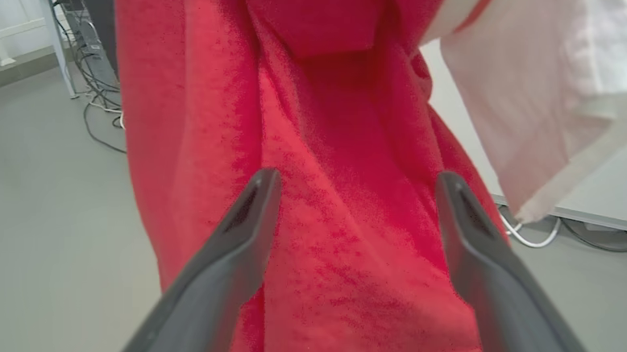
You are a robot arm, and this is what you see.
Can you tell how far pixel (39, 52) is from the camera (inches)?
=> Roughly 89 in.
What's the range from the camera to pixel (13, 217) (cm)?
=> 110 cm or so.
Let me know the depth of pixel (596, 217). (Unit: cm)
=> Somewhere near 61 cm.
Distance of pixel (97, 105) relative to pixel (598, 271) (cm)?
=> It comes to 181 cm.
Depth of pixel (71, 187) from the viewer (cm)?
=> The camera is 118 cm from pixel (71, 187).
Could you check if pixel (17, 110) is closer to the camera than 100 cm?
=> No
